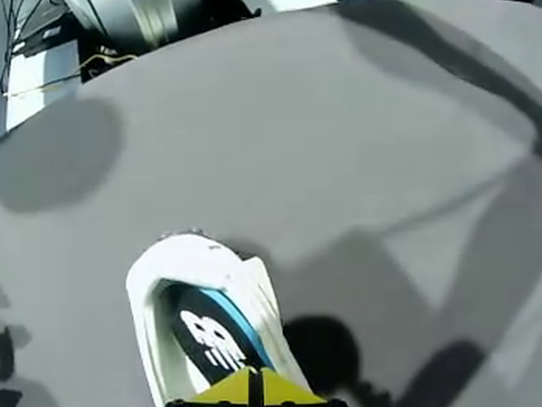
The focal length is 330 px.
what's the gap in depth from pixel <345, 356> to pixel <477, 185>
Roughly is fine.
=> about 5 cm
i need the depth for pixel <410, 278>
Roughly is fine.
=> about 26 cm
If you measured straight from pixel <410, 278> to pixel <83, 403> with a ruler, what would you get? Roughly is fine.
=> about 31 cm
Pixel <83, 403> — depth? Roughly is fine.
=> about 22 cm
